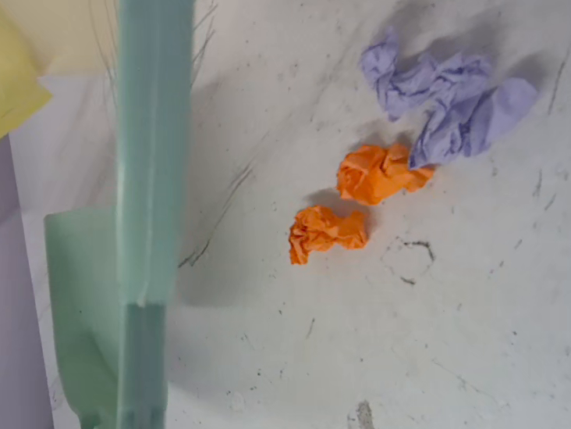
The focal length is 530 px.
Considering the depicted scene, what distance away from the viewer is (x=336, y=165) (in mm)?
285

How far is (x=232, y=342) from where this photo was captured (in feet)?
1.167

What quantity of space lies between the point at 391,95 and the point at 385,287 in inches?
3.28

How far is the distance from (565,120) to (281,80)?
0.436 ft

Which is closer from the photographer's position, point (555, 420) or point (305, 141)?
point (555, 420)

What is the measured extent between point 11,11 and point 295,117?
0.162m

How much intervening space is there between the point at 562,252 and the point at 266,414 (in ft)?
0.628

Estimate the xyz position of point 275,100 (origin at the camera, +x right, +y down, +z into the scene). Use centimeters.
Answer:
(-0.9, -5.9, 30.6)

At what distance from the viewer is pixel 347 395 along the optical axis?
0.973ft

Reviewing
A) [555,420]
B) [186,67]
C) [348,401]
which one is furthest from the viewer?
[348,401]

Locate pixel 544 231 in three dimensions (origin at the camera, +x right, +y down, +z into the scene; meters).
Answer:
(0.088, 0.007, 0.227)

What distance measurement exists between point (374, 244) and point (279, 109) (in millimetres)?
87

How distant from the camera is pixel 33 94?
0.305 metres

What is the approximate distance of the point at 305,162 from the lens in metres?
0.298

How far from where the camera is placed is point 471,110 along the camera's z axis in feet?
0.761

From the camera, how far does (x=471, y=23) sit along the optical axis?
0.234 m

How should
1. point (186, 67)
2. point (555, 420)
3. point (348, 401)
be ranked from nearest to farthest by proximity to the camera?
point (186, 67) < point (555, 420) < point (348, 401)

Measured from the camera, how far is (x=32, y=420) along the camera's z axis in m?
0.687

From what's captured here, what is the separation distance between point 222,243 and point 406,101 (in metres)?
0.147

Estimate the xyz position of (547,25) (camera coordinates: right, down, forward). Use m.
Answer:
(0.085, -0.061, 0.218)

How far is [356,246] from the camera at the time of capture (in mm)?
277
